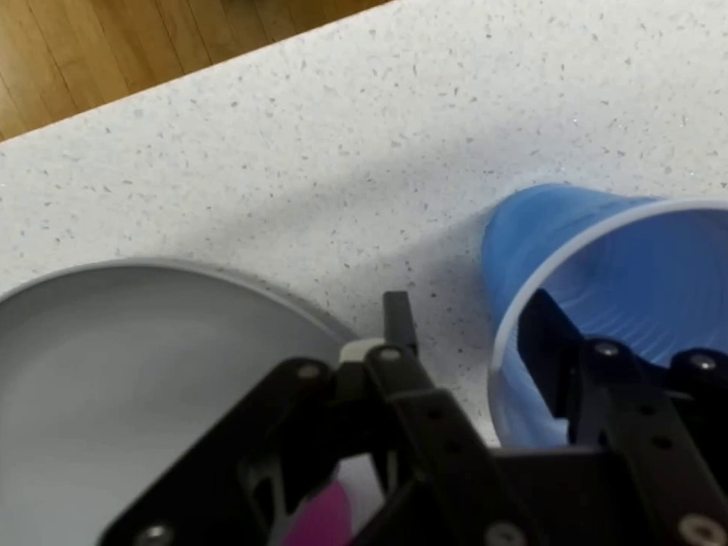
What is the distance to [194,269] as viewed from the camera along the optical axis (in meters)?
0.248

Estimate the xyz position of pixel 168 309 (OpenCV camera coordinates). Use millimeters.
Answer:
(-93, 18, 265)

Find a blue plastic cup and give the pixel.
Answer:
[532,231]

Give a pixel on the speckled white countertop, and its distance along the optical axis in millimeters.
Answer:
(331, 136), 239 millimeters

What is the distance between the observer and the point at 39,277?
0.254m

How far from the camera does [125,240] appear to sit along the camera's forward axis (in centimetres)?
26.1

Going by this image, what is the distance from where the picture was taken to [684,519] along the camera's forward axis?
0.071m

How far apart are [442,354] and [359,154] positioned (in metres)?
0.105

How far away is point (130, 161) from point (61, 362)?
0.111m

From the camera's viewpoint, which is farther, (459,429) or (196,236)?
(196,236)

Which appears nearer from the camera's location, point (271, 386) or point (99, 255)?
point (271, 386)

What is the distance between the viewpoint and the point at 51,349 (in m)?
0.277

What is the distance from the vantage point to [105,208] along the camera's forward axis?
256 millimetres

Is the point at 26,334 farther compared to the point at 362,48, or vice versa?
the point at 26,334

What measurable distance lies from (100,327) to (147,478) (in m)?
0.090

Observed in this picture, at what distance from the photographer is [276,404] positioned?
108 mm

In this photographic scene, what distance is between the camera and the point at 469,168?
24.0 centimetres

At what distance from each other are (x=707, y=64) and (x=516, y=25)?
0.258ft

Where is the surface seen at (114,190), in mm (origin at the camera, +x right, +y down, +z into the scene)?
(-114, -38, 253)
